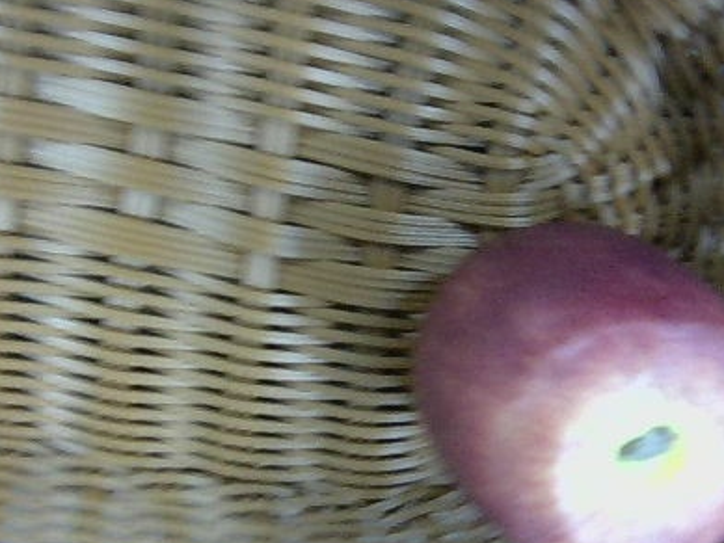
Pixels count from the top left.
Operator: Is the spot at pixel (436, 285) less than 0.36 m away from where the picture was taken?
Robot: yep
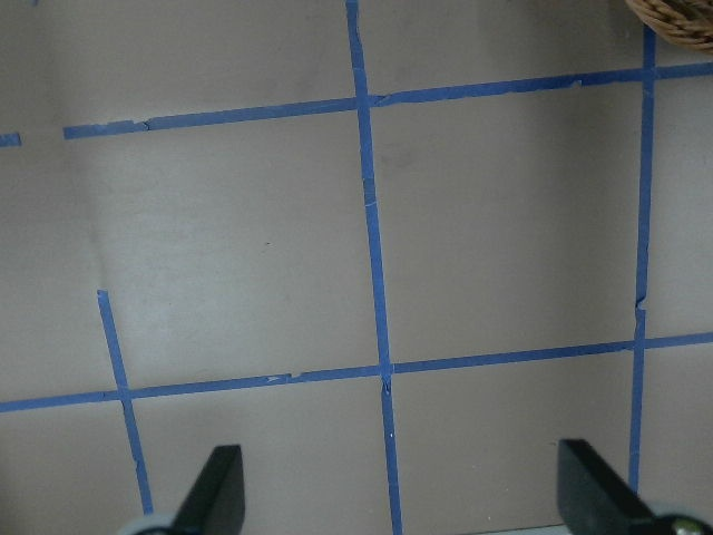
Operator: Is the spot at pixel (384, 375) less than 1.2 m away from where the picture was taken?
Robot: yep
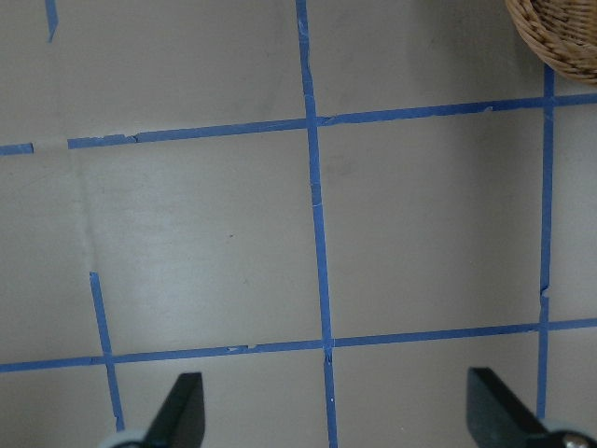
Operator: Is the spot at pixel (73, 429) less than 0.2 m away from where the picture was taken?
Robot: nope
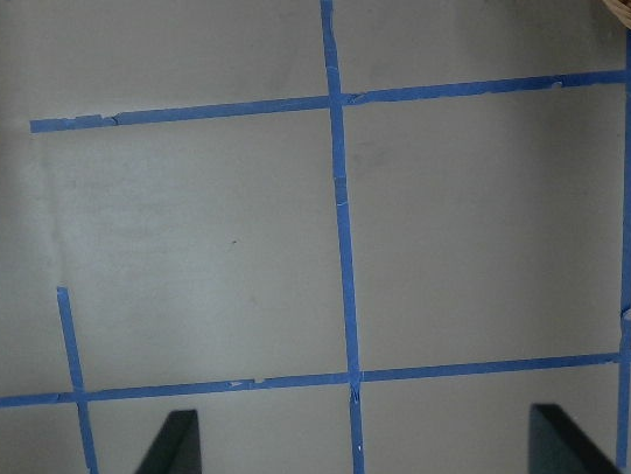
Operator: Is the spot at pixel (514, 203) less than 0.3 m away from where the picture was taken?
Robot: nope
